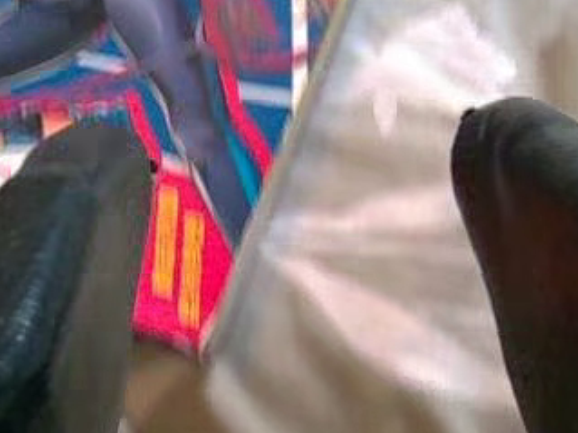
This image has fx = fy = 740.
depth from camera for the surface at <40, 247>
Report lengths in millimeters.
The surface at <40, 247> has a depth from the camera of 63 millimeters.

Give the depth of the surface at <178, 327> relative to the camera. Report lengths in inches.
In this image, the depth of the surface at <178, 327> is roughly 7.2 inches.

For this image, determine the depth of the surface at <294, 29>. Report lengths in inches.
Along the camera's viewing axis, the surface at <294, 29> is 8.2 inches out.

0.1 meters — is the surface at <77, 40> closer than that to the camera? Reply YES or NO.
NO

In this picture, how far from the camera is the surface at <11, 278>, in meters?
The z-distance from the camera to the surface at <11, 278> is 0.060 meters.

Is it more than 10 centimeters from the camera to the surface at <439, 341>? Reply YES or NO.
YES

